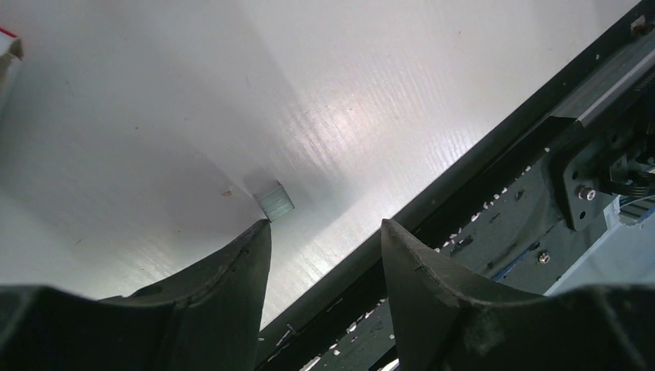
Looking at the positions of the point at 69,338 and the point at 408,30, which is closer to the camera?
the point at 69,338

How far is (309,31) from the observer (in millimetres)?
133

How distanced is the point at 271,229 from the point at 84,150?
78 mm

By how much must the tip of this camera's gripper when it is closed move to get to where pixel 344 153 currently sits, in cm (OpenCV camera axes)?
(0.9, -3.4, 0.8)

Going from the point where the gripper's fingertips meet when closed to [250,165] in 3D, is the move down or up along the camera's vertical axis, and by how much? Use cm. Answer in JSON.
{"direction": "up", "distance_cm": 2.7}

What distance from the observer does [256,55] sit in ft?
0.420

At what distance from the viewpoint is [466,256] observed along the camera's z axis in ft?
0.703

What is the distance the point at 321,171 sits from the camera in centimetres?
15.6

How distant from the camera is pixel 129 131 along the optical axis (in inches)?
4.67

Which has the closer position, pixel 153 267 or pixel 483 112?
pixel 153 267

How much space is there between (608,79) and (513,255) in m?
0.137

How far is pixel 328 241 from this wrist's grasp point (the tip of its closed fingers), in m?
0.023

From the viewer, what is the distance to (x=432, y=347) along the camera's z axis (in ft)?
0.244

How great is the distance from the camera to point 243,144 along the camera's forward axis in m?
0.137

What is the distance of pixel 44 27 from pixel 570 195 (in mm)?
283

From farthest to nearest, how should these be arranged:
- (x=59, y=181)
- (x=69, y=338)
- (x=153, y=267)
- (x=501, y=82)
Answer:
(x=501, y=82)
(x=153, y=267)
(x=59, y=181)
(x=69, y=338)

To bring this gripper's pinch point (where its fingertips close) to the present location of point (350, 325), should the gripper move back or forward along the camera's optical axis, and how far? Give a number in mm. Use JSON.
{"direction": "forward", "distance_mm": 46}

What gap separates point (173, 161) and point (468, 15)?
0.495 feet

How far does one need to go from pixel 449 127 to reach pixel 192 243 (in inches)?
5.49

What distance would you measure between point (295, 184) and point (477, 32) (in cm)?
11.9

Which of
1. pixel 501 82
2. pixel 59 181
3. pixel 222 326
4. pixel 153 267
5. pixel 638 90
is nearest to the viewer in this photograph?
pixel 222 326

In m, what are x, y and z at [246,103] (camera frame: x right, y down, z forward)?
(-0.033, -0.034, 0.132)

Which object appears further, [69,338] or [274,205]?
[274,205]

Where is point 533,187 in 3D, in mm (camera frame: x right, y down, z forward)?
(134, -1, 218)

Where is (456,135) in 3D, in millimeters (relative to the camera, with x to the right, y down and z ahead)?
(69, -29, 181)

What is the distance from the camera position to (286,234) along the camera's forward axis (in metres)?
0.159

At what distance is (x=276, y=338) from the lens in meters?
0.195
